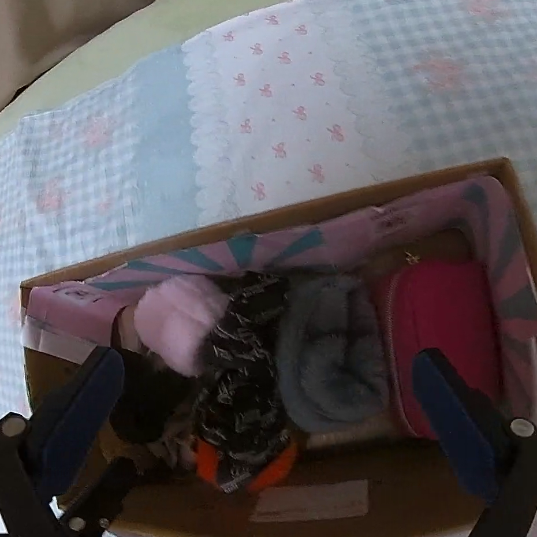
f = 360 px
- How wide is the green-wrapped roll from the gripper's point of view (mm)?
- I can't tell, because I don't see any green-wrapped roll.
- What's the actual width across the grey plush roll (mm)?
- 56mm
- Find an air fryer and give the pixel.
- There isn't an air fryer in this view.
